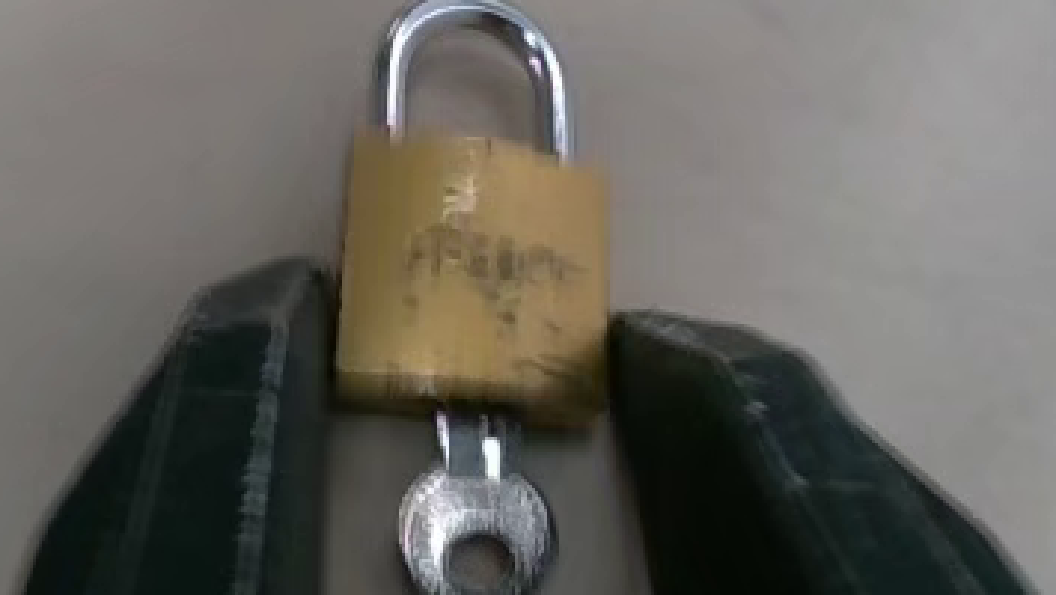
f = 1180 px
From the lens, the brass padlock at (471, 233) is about 10.0cm away.
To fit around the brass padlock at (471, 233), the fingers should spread 2.3cm.
